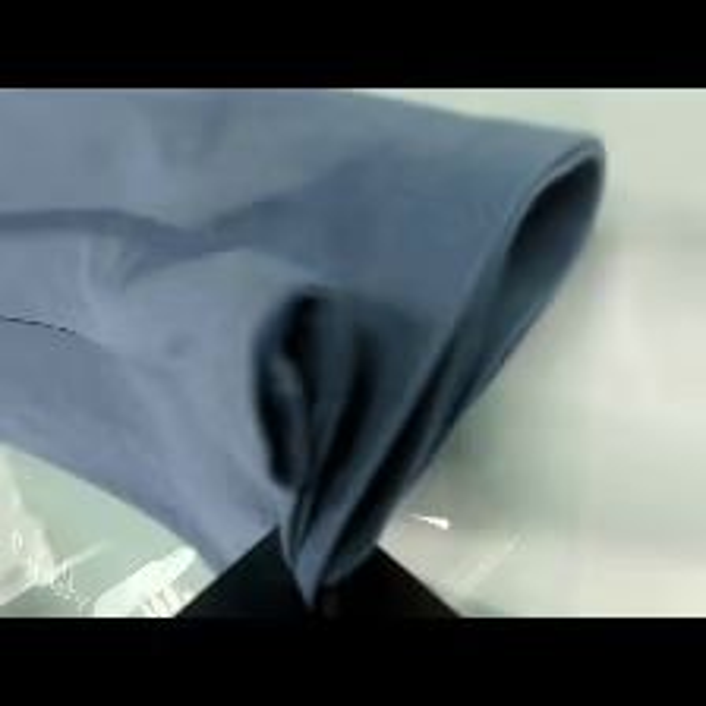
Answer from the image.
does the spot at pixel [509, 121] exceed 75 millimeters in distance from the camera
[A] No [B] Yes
B
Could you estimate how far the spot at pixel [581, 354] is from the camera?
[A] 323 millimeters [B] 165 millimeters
B
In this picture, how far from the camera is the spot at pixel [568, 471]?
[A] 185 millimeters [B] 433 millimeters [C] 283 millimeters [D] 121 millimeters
A
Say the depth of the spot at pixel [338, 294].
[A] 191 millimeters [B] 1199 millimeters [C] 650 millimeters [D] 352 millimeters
A
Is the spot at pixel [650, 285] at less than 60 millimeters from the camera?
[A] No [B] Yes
A
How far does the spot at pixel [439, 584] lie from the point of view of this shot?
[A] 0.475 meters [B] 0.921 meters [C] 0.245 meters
C
